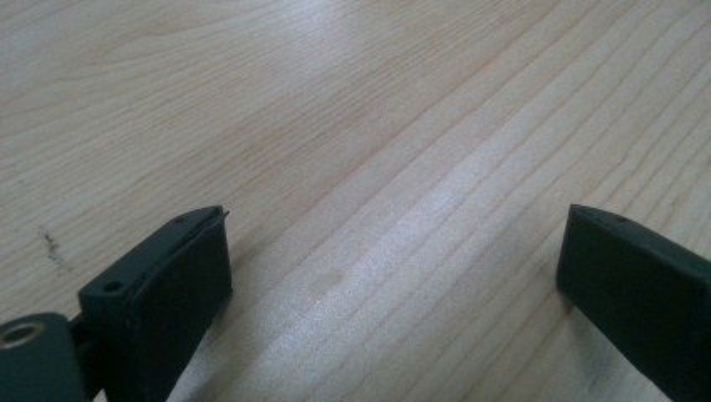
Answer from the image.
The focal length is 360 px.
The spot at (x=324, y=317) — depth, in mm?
94
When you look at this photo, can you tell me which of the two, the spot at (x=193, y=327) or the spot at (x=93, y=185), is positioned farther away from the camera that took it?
spot at (x=93, y=185)
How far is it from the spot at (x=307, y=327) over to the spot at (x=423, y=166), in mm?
59
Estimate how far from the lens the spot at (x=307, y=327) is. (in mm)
92
